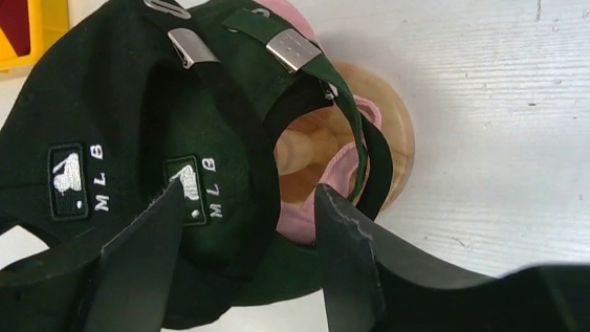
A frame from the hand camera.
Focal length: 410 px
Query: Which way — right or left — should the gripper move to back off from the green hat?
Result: Right.
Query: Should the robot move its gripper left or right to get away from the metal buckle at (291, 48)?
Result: Left.
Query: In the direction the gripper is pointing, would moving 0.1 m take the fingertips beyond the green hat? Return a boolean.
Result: True
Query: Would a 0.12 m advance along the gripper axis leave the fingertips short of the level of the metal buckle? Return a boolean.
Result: False
